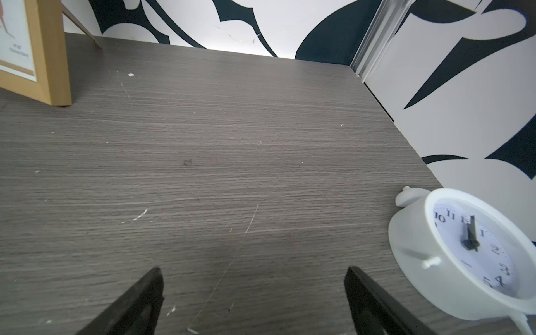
- the white clock seen at column 464, row 254 separation from fingertips (cm): 16.5
